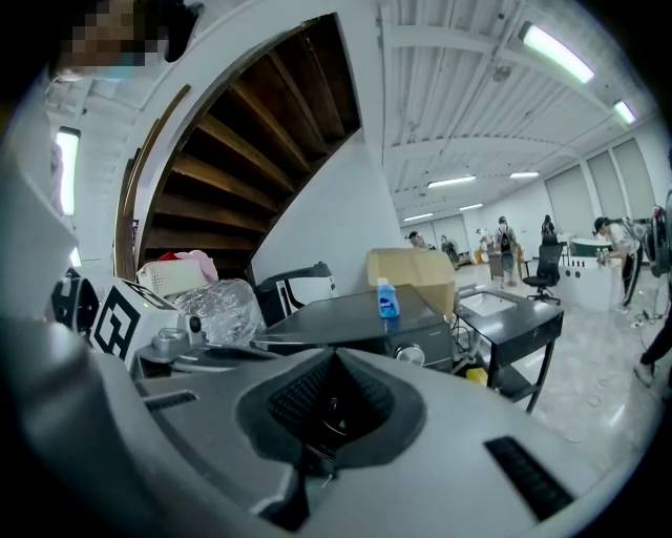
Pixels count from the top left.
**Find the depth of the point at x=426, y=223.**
approx. 4.63 metres

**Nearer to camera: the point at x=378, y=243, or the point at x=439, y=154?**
the point at x=378, y=243

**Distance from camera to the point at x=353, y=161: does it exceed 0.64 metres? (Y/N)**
Y

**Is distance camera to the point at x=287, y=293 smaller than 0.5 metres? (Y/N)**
N

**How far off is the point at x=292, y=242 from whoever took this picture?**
approx. 1.67 metres

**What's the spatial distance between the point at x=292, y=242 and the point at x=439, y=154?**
approx. 2.81 metres

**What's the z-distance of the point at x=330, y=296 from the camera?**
approx. 1.28 metres

